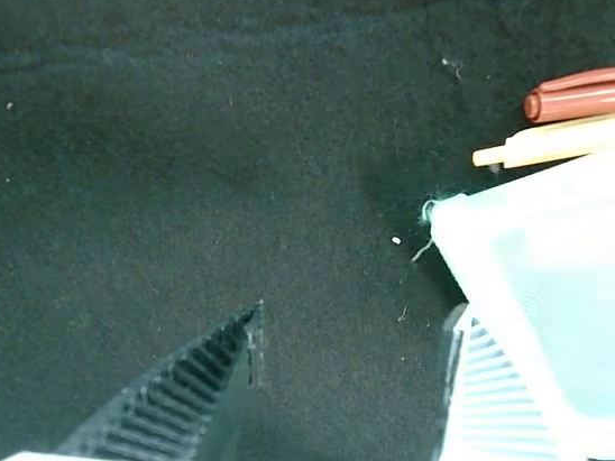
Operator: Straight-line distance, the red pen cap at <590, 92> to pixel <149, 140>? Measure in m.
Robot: about 0.162 m
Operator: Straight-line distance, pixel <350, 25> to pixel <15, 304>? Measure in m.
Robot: about 0.176 m
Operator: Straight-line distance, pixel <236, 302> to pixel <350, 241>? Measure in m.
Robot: about 0.053 m
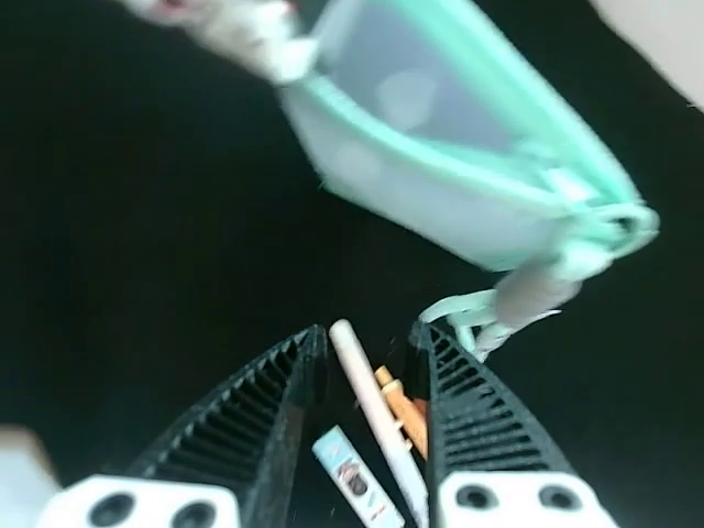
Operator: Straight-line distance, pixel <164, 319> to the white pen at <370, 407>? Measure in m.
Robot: about 0.132 m
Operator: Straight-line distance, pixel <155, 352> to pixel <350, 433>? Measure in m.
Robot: about 0.122 m
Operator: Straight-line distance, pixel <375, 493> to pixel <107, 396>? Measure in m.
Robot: about 0.157 m
